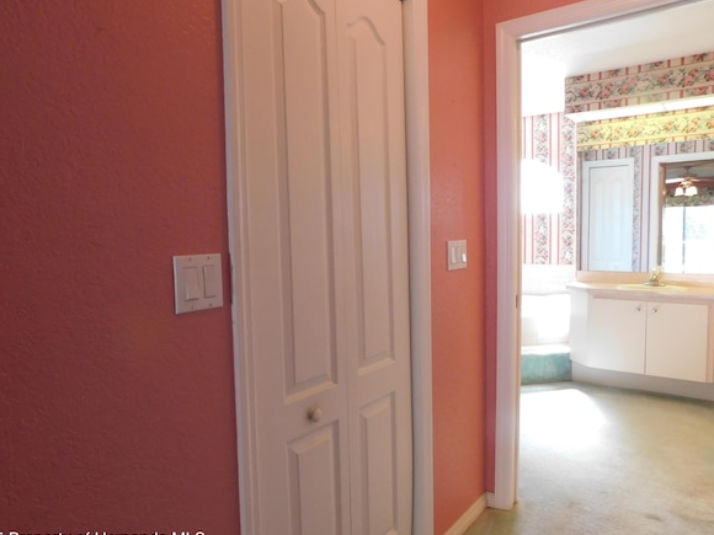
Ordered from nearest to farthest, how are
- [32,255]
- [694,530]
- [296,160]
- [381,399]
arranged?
[32,255], [296,160], [381,399], [694,530]

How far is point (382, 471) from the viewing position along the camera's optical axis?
5.24 feet

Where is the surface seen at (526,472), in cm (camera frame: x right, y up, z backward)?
(90, -110, -256)

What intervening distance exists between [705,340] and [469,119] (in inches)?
104

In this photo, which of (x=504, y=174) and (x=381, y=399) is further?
(x=504, y=174)

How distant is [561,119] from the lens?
477cm

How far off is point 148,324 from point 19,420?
0.24m

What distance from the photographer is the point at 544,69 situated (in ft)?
12.6

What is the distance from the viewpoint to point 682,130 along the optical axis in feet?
12.6

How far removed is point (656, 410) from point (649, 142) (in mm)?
2125

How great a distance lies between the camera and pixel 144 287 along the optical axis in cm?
86

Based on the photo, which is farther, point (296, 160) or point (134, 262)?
point (296, 160)

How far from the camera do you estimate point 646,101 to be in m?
3.83

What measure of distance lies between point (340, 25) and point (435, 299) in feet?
3.31

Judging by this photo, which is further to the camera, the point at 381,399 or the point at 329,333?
the point at 381,399

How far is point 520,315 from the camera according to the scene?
2271 millimetres

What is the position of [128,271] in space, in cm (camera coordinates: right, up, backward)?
(-40, -1, -83)

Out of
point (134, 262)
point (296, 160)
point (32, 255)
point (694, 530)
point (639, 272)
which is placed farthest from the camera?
point (639, 272)

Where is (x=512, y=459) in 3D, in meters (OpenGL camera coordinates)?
(0.72, -0.89, -2.22)

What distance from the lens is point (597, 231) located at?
4.24 m

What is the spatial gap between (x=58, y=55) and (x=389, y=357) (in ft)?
4.11

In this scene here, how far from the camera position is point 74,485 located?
2.52 ft

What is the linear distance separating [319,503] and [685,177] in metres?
3.92
